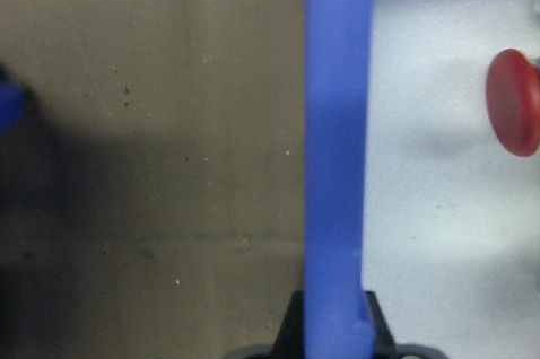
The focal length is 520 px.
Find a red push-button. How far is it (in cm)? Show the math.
Location: (517, 103)
Edge pixels: (508, 48), (526, 155)
Size in pixels = √((526 - 508)² + (155 - 48)²) = 109 px
Real size ≈ 4.5 cm
Depth = focal length · real size / size in pixels = 520 · 4.5 / 109 = 21.5 cm
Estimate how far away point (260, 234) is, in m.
0.254
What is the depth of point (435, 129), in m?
0.237
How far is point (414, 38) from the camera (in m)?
0.226
